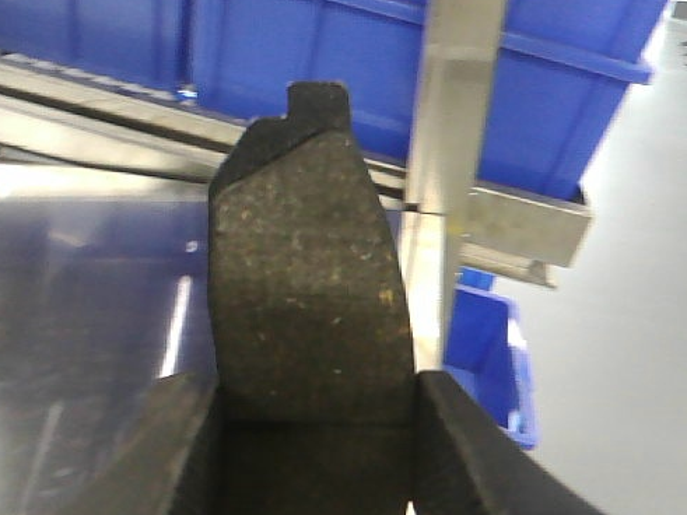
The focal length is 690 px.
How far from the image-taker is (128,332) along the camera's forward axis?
501 mm

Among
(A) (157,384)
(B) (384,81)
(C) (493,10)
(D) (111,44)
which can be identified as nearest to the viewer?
(A) (157,384)

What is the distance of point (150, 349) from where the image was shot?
1.600 ft

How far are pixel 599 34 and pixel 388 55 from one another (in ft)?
0.66

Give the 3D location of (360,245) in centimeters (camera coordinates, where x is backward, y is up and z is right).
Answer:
(-11.4, 0.2, 0.3)

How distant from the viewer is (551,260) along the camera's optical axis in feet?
2.47

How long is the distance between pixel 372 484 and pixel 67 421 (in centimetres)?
36.3

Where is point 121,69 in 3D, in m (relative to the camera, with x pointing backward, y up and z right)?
(-0.804, 0.222, -0.261)

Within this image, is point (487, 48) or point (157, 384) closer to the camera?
point (157, 384)

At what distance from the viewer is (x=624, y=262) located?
2.19 metres

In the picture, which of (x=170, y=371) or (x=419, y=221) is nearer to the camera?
(x=170, y=371)

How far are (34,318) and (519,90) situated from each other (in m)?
0.50

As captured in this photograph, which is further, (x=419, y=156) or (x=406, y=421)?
(x=419, y=156)

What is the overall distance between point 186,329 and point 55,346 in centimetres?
9.1

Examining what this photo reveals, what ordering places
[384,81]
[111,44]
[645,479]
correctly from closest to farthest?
[384,81], [111,44], [645,479]

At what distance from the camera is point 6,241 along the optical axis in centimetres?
58.5

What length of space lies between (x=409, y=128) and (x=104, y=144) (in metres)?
0.32

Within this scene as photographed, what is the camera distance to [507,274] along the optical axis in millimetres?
795

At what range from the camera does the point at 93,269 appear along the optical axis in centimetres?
56.2

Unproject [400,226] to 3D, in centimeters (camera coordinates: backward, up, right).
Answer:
(-66.0, 3.0, 5.5)

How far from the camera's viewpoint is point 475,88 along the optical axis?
0.61 metres

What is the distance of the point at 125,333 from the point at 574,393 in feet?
4.61

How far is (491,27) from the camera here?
584 millimetres
